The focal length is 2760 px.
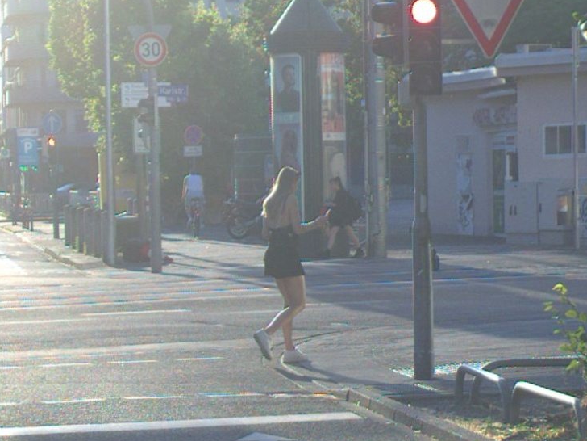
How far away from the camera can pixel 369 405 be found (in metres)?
20.2

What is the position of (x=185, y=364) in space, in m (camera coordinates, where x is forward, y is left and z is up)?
(24.66, 0.97, -1.28)

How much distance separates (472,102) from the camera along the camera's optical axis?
227 feet

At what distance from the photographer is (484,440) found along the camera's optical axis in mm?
16805

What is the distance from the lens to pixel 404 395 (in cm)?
2016

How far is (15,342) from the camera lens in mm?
28061

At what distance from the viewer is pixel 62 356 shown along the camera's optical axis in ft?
84.2

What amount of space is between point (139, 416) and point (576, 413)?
303 centimetres

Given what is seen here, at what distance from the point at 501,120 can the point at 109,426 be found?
4950 centimetres

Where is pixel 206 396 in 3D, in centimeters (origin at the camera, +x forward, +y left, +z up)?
(2094, 65, -132)

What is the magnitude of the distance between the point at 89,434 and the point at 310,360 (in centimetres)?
740

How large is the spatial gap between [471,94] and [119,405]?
1958 inches

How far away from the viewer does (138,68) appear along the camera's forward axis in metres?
59.8

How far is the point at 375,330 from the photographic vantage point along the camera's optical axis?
1159 inches

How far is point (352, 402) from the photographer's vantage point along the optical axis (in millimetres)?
20545

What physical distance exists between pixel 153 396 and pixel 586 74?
3777 cm

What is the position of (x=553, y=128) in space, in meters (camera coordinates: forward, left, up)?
(58.80, -5.54, 1.94)
